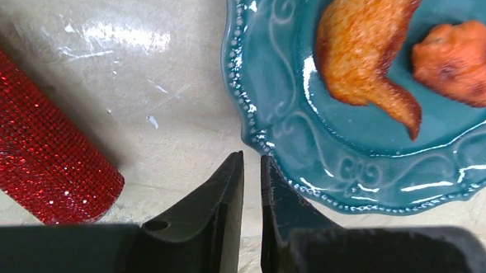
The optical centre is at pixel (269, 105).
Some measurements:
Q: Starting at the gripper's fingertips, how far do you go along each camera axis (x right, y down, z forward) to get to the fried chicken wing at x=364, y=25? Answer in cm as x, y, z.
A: (5.2, -6.2, 0.1)
